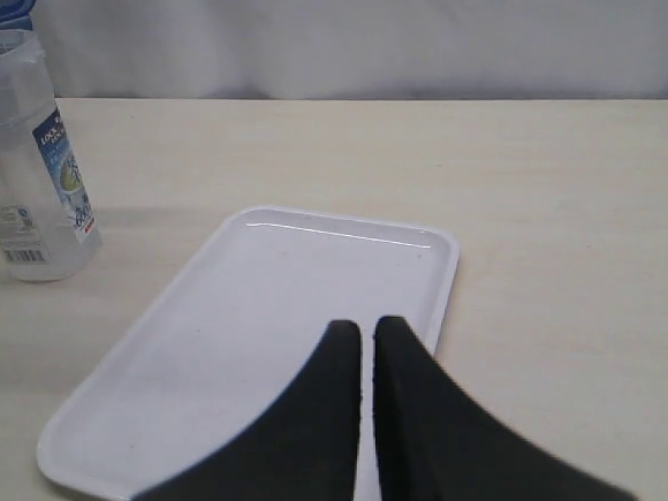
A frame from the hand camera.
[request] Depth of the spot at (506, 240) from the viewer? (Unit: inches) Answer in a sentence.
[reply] The distance from the camera to the spot at (506, 240) is 18.0 in.
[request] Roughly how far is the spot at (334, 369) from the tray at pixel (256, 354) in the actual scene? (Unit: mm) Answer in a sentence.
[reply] Measured in 3D, the distance from the spot at (334, 369) to the tray at pixel (256, 354) is 292 mm.
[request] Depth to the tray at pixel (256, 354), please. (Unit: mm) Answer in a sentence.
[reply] The tray at pixel (256, 354) sits 375 mm from the camera.
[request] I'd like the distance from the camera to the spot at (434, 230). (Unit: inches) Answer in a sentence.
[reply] The z-distance from the camera to the spot at (434, 230) is 17.7 in.
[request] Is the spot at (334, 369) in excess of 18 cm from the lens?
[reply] no
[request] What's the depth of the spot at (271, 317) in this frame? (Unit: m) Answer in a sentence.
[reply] Relative to the camera, the spot at (271, 317) sits at a depth of 0.401 m.
